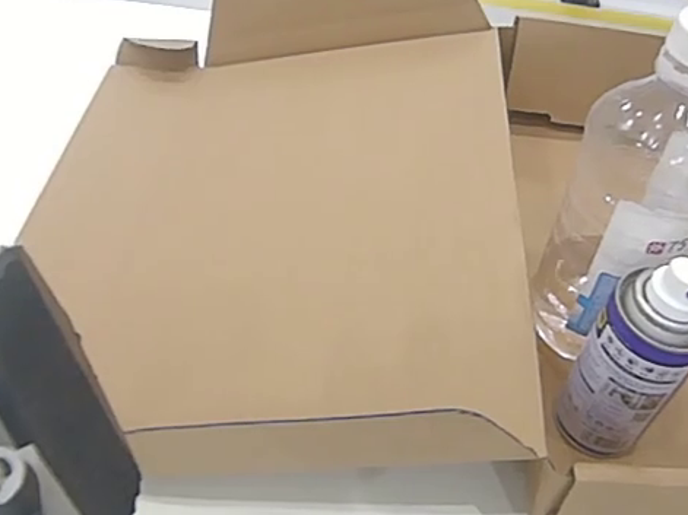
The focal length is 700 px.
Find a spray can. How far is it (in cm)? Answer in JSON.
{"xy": [658, 323], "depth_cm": 26.5}
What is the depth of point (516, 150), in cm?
47.7
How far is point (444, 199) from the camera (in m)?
0.359
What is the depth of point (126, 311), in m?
0.336
